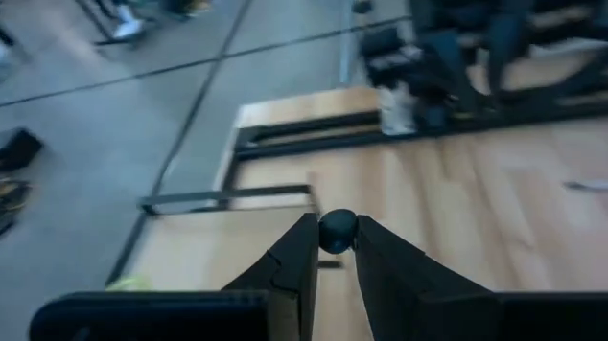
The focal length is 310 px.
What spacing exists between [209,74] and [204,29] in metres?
1.060

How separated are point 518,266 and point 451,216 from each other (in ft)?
0.318

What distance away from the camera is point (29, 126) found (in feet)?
9.791

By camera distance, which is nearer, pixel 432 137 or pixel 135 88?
pixel 432 137

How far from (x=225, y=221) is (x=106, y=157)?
2.408m

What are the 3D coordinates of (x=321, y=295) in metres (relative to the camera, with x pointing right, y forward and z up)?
(0.023, 0.411, -0.167)

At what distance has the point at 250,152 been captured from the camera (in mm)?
614

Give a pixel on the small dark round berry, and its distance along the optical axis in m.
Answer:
(336, 233), 0.098 m

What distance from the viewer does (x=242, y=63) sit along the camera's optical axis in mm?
2712

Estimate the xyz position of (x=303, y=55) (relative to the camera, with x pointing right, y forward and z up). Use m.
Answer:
(-0.005, 2.537, 0.941)

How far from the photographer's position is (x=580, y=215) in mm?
385

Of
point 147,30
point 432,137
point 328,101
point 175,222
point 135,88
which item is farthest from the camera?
point 147,30

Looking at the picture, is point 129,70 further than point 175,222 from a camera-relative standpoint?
Yes

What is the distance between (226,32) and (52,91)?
2.042 metres

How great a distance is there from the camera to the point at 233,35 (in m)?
3.159

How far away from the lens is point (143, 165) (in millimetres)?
2131

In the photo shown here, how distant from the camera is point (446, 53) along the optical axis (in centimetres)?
26.4

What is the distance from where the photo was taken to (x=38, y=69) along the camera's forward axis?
3970mm
